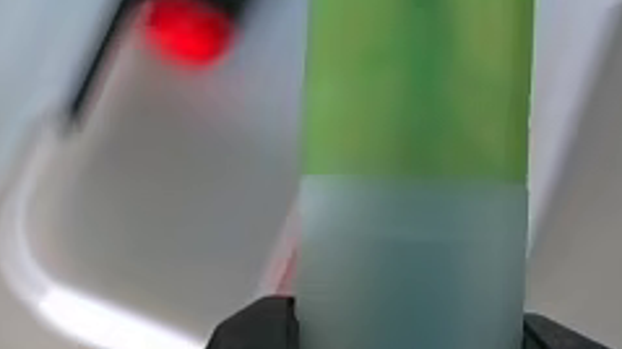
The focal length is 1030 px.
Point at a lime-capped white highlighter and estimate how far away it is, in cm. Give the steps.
Pixel: (412, 274)
Edge pixels: (297, 304), (520, 314)
Apparent span = sqrt((520 - 297)**2 + (314 - 304)**2) = 223 px
Actual span ~ 2.2 cm
Distance = focal length * actual span / apparent span = 1030 * 2.2 / 223 = 10.2 cm
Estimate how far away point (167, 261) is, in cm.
19.2
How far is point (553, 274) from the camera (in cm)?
19.4
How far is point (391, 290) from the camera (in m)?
0.102
